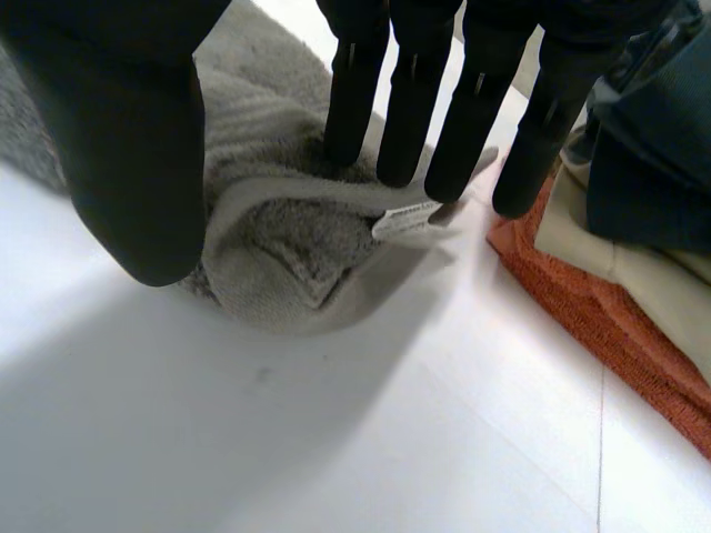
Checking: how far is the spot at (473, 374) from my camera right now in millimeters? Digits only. 186
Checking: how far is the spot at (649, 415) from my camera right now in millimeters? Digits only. 237
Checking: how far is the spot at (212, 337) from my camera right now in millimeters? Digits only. 135
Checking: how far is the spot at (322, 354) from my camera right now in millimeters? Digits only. 152
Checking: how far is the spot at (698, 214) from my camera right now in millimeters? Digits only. 159
